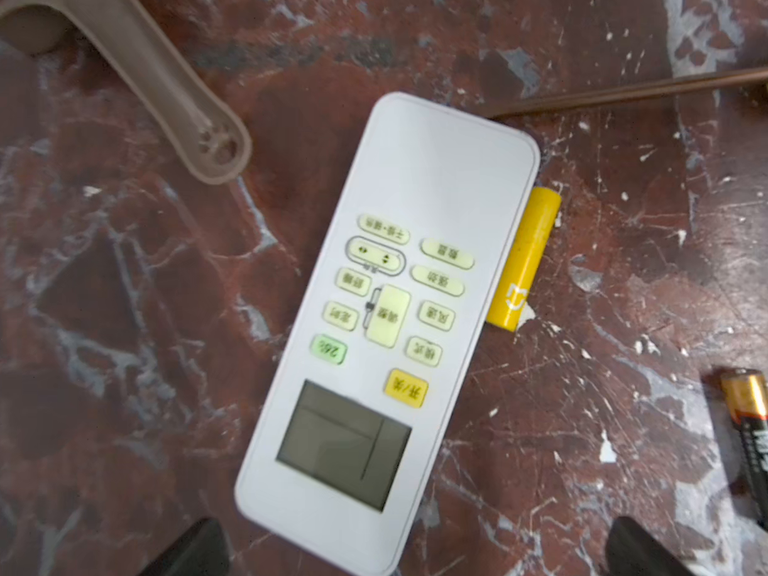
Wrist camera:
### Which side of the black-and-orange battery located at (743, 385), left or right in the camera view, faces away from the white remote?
Right.

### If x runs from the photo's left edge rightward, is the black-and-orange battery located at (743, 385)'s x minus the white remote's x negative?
No.

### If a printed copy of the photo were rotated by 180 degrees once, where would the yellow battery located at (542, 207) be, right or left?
Left.

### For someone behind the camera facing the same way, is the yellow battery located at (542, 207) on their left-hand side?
No.

